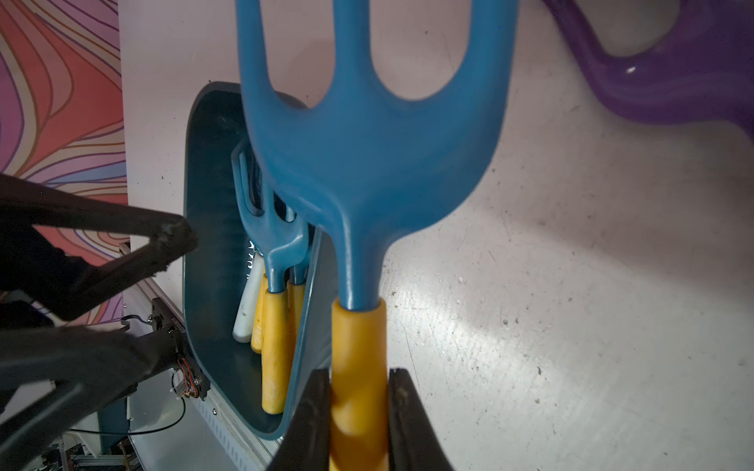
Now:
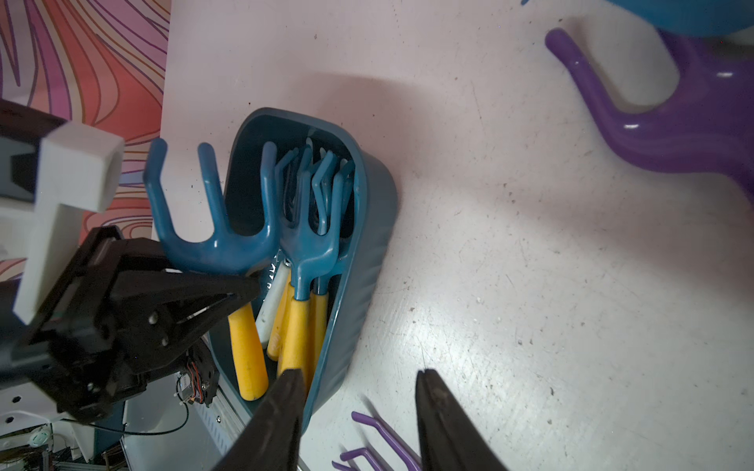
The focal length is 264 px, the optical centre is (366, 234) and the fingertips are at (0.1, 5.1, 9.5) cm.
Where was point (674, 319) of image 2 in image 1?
[668, 289]
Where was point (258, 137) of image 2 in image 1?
[215, 117]
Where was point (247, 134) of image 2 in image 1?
[204, 115]
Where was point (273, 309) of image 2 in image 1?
[253, 301]
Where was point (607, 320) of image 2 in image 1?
[596, 294]
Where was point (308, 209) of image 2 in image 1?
[272, 196]
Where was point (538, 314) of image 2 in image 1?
[524, 291]
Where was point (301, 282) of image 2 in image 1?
[274, 274]
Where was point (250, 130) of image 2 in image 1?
[204, 109]
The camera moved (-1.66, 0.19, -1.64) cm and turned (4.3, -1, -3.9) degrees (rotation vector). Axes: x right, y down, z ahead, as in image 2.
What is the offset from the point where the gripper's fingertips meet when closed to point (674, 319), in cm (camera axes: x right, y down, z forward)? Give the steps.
Same point in image 1: (668, 289)
Lens distortion: small, but non-square pixels can throw off triangulation
Estimated depth ≈ 13.1 cm
Right of the camera ≈ 15.3 cm
Down from the camera ≈ 3.9 cm
Offset = (right, down, depth) − fingertips = (15.3, 3.9, 13.1) − (0.1, 5.1, 9.5) = (15.2, -1.2, 3.6) cm
Is that point where the fingertips would close? no
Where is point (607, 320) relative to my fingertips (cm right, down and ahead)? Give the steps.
Same point in image 1: (596, 294)
Lens distortion: small, but non-square pixels can throw off triangulation
Estimated depth ≈ 14.5 cm
Right of the camera ≈ 13.3 cm
Down from the camera ≈ 4.4 cm
Offset = (right, down, depth) − fingertips = (13.3, 4.4, 14.5) − (0.1, 5.1, 9.5) = (13.2, -0.7, 5.0) cm
Is that point where the fingertips would close? no
